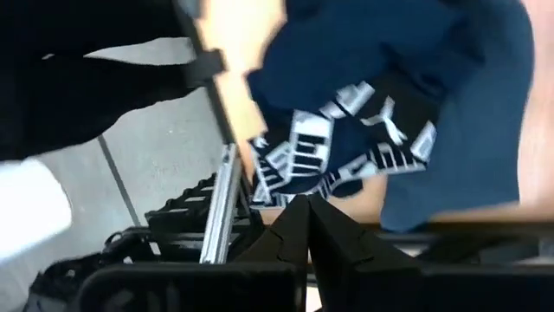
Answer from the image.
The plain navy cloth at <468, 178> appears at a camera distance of 20.9 centimeters.
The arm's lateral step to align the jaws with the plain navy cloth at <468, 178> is 13.3 centimeters to the right.
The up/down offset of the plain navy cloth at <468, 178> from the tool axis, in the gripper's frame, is 3.3 centimeters down.
